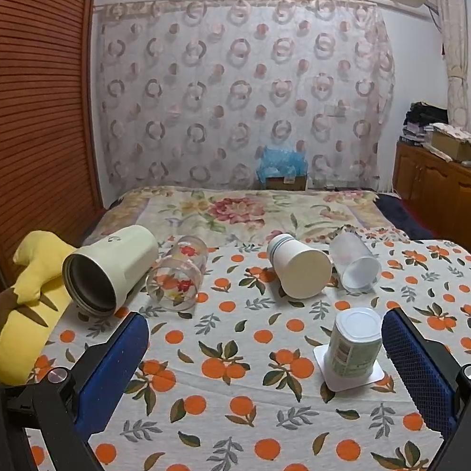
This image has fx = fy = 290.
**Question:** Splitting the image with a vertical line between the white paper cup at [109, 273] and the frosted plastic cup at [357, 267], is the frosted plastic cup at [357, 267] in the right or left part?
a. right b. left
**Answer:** a

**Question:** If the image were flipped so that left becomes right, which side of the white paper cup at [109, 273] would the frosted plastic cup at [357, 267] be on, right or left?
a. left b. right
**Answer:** a

